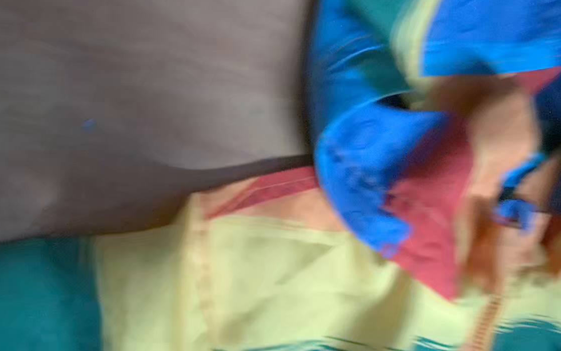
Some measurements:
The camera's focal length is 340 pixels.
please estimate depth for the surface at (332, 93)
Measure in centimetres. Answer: 16.7cm.
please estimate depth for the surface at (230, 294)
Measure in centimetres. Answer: 15.2cm.
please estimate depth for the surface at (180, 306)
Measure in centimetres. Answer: 13.8cm.
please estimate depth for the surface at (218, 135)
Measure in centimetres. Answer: 15.9cm.
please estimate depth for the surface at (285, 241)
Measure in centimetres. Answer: 17.2cm.
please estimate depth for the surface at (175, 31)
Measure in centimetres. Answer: 14.5cm.
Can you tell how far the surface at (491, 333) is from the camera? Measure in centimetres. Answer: 27.4cm.
